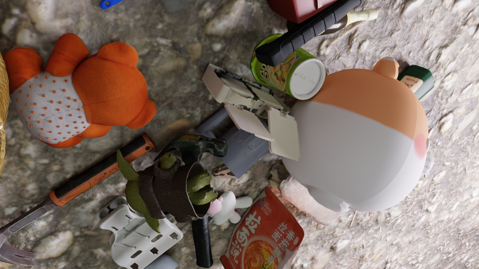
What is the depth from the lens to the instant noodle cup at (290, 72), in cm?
59.4
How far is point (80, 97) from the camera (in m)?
0.43
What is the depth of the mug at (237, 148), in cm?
64.1
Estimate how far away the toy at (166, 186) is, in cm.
56.6
